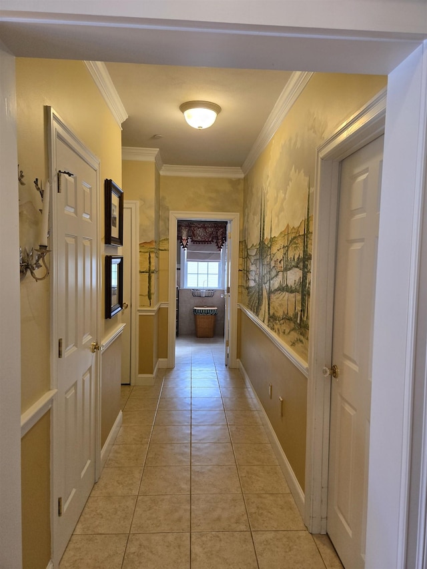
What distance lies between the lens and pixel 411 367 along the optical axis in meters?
0.88

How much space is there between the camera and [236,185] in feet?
16.2

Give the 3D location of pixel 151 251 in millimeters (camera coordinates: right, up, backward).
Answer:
(-727, 385, -4379)

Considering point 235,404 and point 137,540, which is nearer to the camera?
point 137,540

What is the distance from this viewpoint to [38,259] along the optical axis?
1.34m

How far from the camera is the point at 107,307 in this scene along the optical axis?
2.65m

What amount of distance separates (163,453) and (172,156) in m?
3.21

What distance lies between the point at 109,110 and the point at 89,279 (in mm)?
1341

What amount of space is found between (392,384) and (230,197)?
13.9 feet

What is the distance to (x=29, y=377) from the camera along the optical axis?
4.59 feet

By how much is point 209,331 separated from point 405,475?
6.38m

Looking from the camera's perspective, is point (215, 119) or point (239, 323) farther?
point (239, 323)

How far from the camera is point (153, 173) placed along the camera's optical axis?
4.27 metres

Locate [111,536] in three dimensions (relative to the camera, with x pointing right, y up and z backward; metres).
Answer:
(-0.54, -1.34, -1.98)

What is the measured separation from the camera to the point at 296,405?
234 cm

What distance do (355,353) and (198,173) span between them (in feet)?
12.2

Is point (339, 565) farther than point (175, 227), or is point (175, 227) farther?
point (175, 227)

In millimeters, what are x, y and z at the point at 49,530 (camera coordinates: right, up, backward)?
(-726, -1086, -1640)

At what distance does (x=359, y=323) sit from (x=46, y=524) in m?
1.62

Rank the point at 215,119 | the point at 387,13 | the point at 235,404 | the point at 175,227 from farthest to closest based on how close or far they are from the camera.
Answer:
the point at 175,227
the point at 235,404
the point at 215,119
the point at 387,13

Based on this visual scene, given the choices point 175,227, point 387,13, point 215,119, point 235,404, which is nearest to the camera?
point 387,13

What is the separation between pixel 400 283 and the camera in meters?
0.91

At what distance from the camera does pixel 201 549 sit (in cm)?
190
